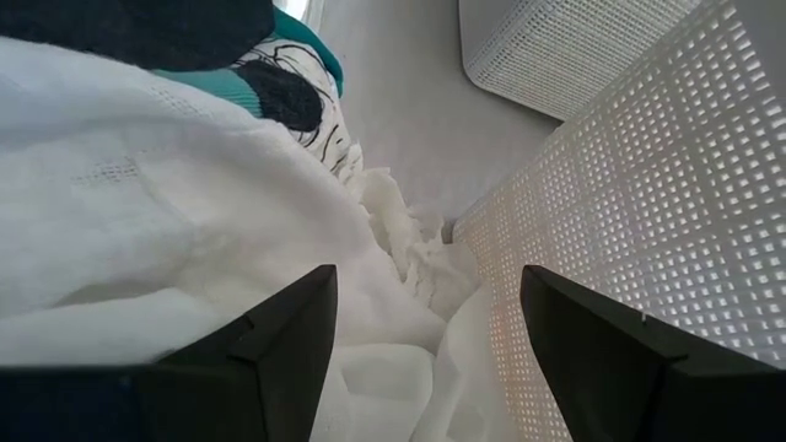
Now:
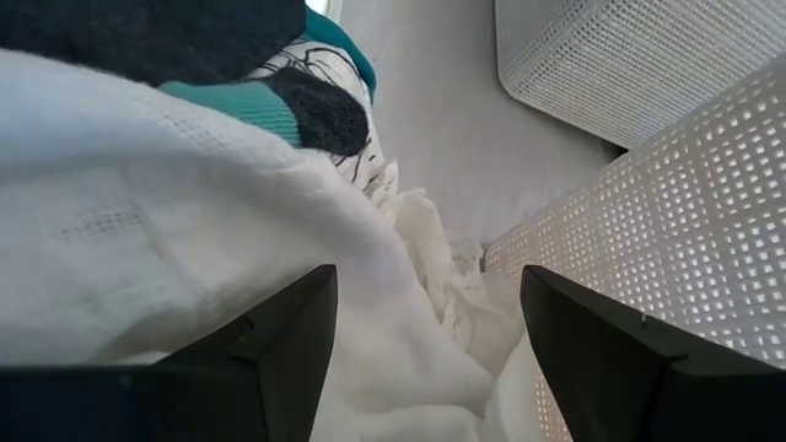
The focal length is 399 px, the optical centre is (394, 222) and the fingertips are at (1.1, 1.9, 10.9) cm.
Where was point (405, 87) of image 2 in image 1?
[373, 79]
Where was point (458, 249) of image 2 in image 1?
[424, 223]
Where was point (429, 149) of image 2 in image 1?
[395, 134]
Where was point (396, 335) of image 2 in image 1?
[358, 290]
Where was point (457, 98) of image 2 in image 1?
[423, 89]
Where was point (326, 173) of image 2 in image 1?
[282, 137]
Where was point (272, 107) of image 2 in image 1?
[238, 87]
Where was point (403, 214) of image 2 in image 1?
[368, 189]
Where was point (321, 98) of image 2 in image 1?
[279, 82]
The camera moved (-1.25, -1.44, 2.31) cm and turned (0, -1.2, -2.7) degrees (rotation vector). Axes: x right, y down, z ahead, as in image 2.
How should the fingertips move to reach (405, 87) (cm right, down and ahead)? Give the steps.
In image 1: (373, 79)
Lens distortion: small
With the camera's turn undone = (373, 79) rotated by (0, 1.2, 2.7) degrees = (388, 78)
Shift in x = 388 - 405 = -17 px
Pixels from centre = 388 - 394 = -6 px
Depth = (focal length * move right - pixels from centre * move ahead) / shift = (399 * (-1.25) - (-6) * 2.31) / (-17) = (-498.75 - (-13.86)) / (-17) = -484.89 / (-17) = 28.5 cm
Right of the camera = (x - centre x) * depth / focal length = (405 - 394) * 28.5 / 399 = 0.8 cm
Down from the camera = (y - centre y) * depth / focal length = (87 - 222) * 28.5 / 399 = -9.6 cm
Offset = (right, down, depth) - fingertips = (0.8, -9.6, 28.5) - (1.1, 1.9, 10.9) = (-0.3, -11.5, 17.6) cm
Between the fingers? no
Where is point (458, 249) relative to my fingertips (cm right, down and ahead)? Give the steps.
In image 1: (424, 223)
Lens distortion: small
With the camera's turn undone = (424, 223) rotated by (0, 1.2, 2.7) degrees = (432, 225)
Shift in x = 432 - 458 = -26 px
Pixels from centre = 432 - 394 = 38 px
Depth = (focal length * move right - pixels from centre * move ahead) / shift = (399 * (-1.25) - 38 * 2.31) / (-26) = (-498.75 - 87.78) / (-26) = -586.53 / (-26) = 22.6 cm
Right of the camera = (x - centre x) * depth / focal length = (458 - 394) * 22.6 / 399 = 3.6 cm
Down from the camera = (y - centre y) * depth / focal length = (249 - 222) * 22.6 / 399 = 1.5 cm
Offset = (right, down, depth) - fingertips = (3.6, 1.5, 22.6) - (1.1, 1.9, 10.9) = (2.5, -0.4, 11.7) cm
Between the fingers? no
